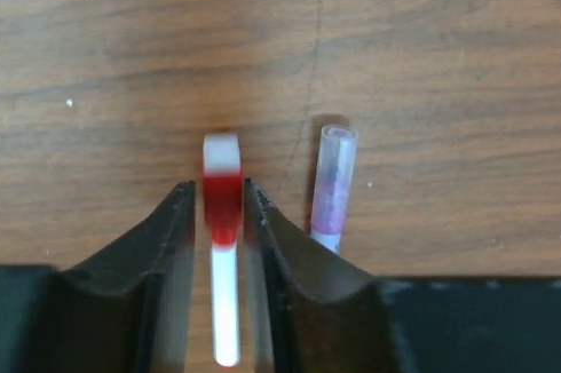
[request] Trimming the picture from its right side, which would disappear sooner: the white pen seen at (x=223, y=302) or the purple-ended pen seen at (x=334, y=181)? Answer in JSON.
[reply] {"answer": "the purple-ended pen"}
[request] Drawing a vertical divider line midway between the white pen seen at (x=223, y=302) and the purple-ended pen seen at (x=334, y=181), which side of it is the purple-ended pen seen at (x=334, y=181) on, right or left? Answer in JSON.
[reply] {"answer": "right"}
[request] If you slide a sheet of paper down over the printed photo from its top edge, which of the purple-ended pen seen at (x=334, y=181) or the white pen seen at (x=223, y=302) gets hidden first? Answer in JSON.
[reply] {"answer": "the purple-ended pen"}
